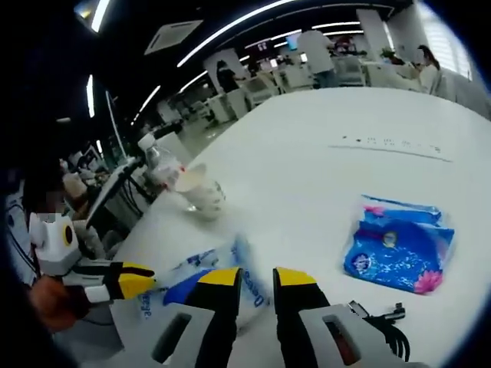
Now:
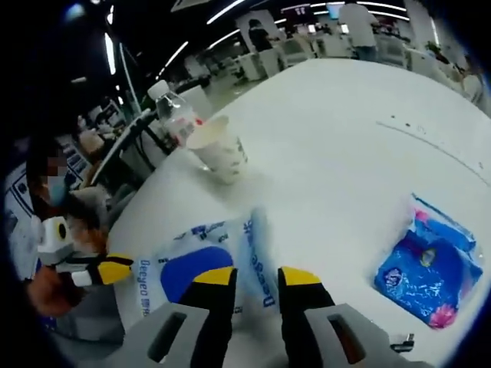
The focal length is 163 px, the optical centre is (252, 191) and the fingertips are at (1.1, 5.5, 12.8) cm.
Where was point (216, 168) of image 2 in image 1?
[202, 207]
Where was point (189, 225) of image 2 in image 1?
[184, 257]
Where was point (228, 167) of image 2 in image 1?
[211, 204]
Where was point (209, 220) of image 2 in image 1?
[201, 250]
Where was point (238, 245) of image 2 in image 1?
[228, 265]
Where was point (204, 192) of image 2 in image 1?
[193, 228]
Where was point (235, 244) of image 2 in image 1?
[225, 265]
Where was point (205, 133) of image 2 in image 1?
[188, 179]
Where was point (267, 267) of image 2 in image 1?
[255, 278]
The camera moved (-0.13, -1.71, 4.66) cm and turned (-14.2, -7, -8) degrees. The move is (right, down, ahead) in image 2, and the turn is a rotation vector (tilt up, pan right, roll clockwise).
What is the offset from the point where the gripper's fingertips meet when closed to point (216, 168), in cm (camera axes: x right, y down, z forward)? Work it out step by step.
In image 1: (202, 207)
Lens distortion: small
With the camera's turn undone = (202, 207) rotated by (14.2, 7, 8) degrees = (224, 161)
Shift in x = 224 - 216 = 8 px, too small to triangulate
Depth by eye ≈ 20.7 cm
Right of the camera ≈ -4.7 cm
Down from the camera ≈ -3.0 cm
Offset = (right, down, depth) - fingertips = (-4.7, -3.0, 20.7) - (1.1, 5.5, 12.8) = (-5.8, -8.5, 7.9) cm
Between the fingers? no
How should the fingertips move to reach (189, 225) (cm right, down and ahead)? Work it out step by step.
In image 1: (184, 257)
Lens distortion: too large to triangulate
Depth by eye ≈ 22.3 cm
Right of the camera ≈ -9.2 cm
Down from the camera ≈ 5.1 cm
Offset = (right, down, depth) - fingertips = (-9.2, 5.1, 22.3) - (1.1, 5.5, 12.8) = (-10.3, -0.4, 9.5) cm
Between the fingers? no
